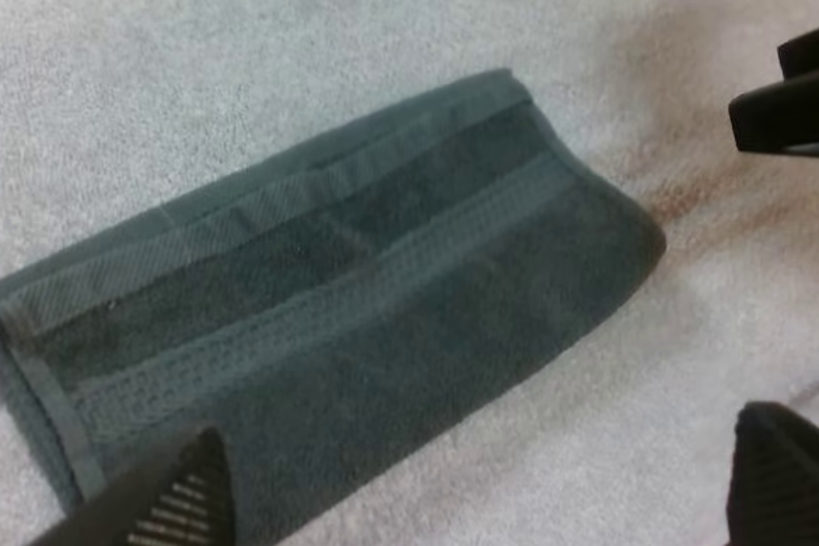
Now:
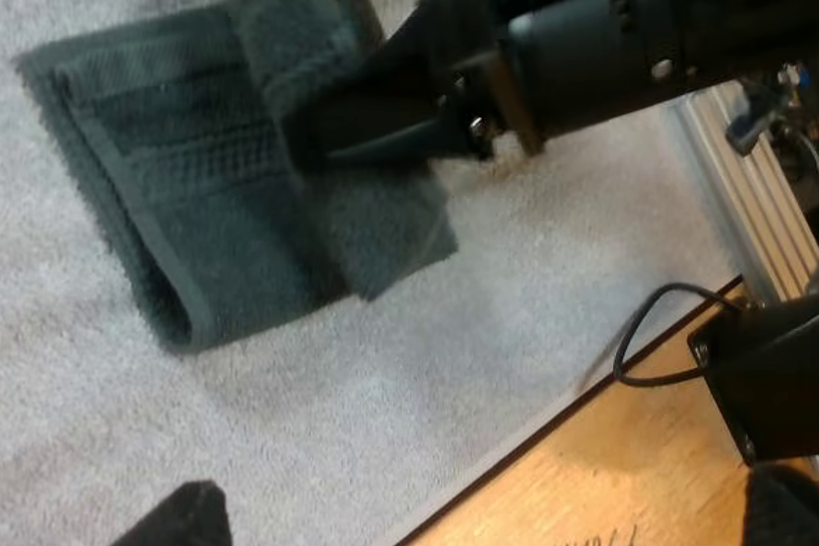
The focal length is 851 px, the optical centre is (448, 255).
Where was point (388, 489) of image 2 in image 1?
out of view
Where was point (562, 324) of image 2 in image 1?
hidden
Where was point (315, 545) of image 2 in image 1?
out of view
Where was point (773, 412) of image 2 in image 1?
out of view
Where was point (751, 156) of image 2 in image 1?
out of view
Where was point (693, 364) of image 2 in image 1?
out of view
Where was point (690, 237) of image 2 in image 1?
out of view
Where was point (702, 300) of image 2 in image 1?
out of view
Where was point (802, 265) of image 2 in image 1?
out of view
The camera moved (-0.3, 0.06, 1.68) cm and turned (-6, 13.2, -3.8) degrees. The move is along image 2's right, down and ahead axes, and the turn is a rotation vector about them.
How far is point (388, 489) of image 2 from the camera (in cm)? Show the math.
In image 1: out of view, so can't triangulate
Depth ~ 34.4 cm
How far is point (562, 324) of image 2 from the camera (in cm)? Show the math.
In image 1: hidden, so can't triangulate
Depth ~ 42.1 cm
